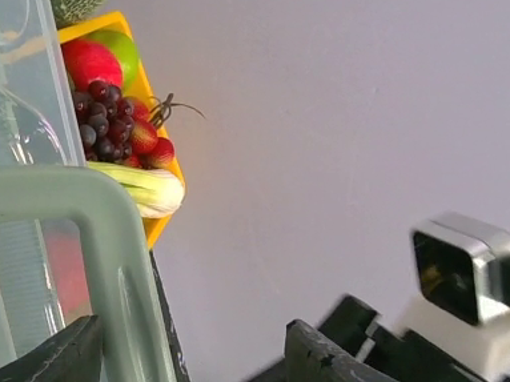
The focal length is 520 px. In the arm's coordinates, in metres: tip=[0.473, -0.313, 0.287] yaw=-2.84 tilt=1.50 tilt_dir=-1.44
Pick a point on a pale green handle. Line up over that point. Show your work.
Pale green handle: pixel (131, 324)
Where the gripper would land: (146, 335)
Gap right in the picture: about -0.005 m
Gap up in the picture: about 0.003 m
Picture right, in the arm's axes = (cos(yaw), sin(yaw)) = (cos(-2.84), sin(-2.84)) = (-0.955, -0.297)
Picture up, in the arm's axes = (-sin(yaw), cos(yaw)) = (0.297, -0.955)
Move = gap right * picture right + gap up * picture up = -0.005 * (-0.955, -0.297) + 0.003 * (0.297, -0.955) = (0.006, -0.001) m
Target = tip + move = (0.473, -0.313) + (0.006, -0.001) = (0.479, -0.314) m
Distance to move = sqrt(0.006^2 + (-0.001)^2) = 0.006 m
Lined up to begin with (within 0.02 m)? 0.006 < 0.02, so yes
